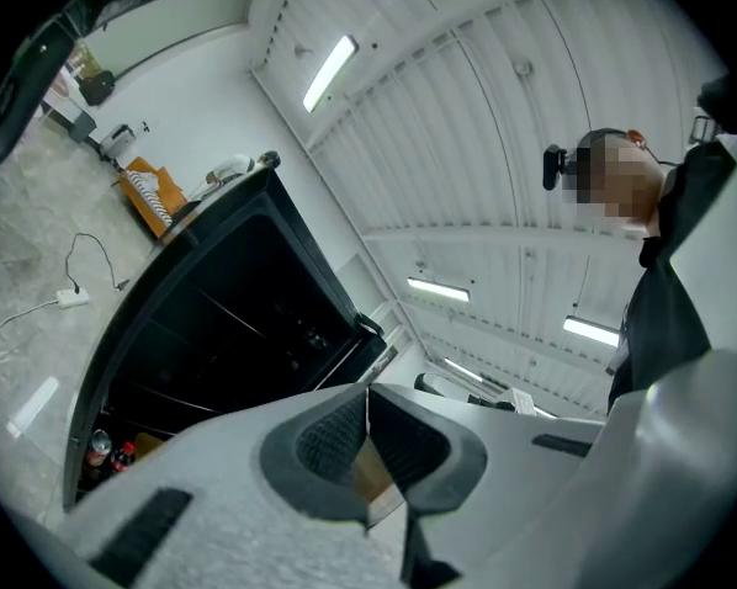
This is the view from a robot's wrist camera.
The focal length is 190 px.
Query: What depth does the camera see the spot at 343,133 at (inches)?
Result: 82.8
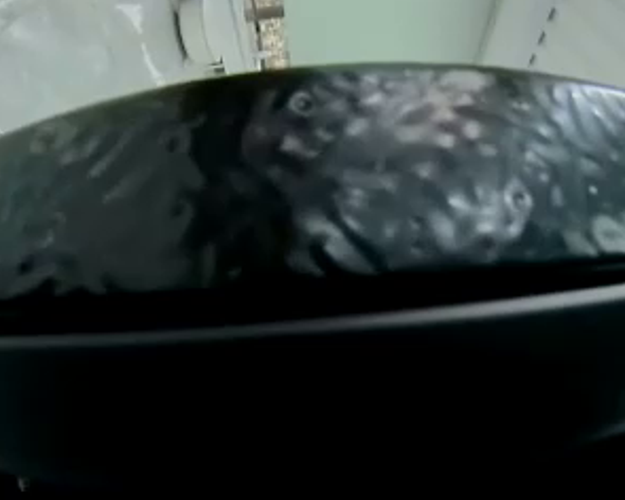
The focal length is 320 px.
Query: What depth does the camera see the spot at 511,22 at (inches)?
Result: 91.8
